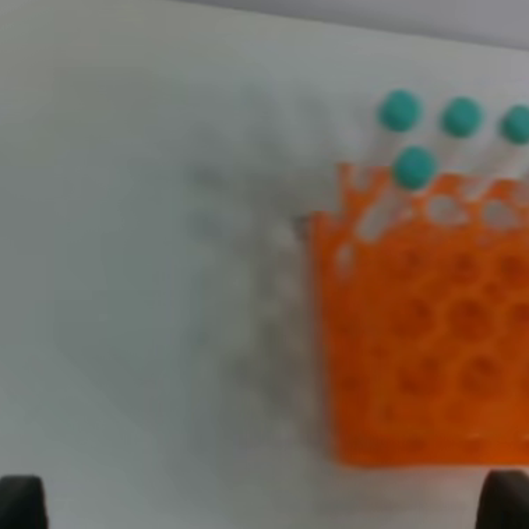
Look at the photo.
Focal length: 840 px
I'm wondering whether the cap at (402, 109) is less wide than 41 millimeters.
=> Yes
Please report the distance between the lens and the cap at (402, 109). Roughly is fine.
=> 45 centimeters.
